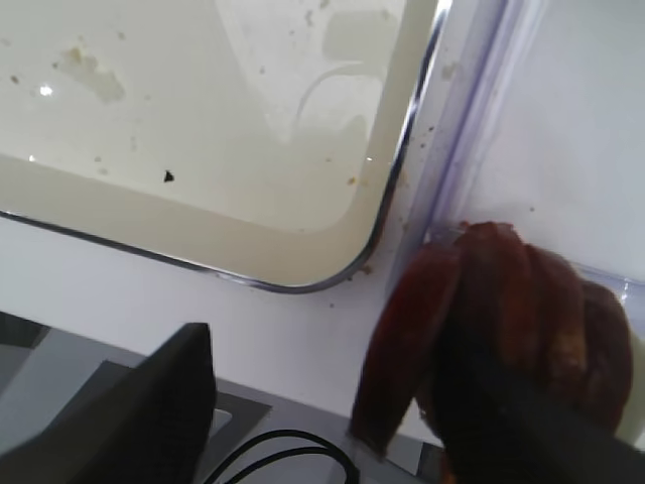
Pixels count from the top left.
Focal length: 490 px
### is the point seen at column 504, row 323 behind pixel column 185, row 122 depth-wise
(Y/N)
N

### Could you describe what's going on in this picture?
A gripper with two dark, blurry fingers reaches over a white work surface. A shallow container with a shiny rim and scattered crumbs sits at the upper left, and a clump of reddish-brown pieces is at the lower right, close to the right finger. A thin cable loops along the bottom edge.

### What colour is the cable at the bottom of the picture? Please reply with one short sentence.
The cable is black.

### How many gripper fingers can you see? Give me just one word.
Two

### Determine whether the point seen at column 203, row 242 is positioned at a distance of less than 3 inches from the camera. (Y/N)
N

